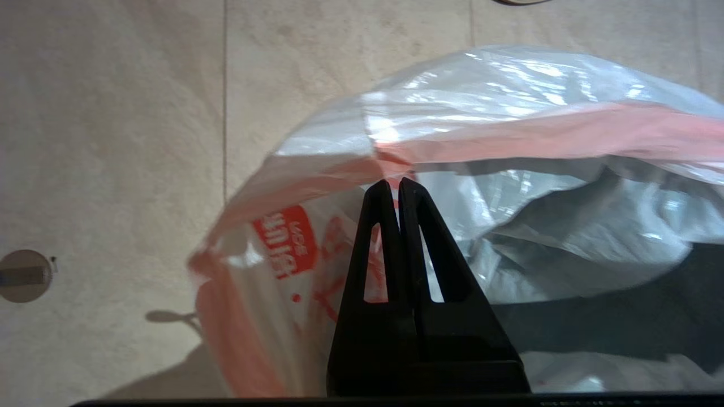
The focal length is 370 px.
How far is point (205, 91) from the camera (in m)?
0.460
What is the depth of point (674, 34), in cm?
49.7
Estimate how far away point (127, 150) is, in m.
0.455
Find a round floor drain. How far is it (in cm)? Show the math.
Position in the image: (26, 269)
Edges: (26, 250), (26, 302)
Apparent size = 302 - 250 = 52 px
True size ≈ 6.3 cm
Distance = focal length × true size / apparent size = 370 × 6.3 / 52 = 44.8 cm
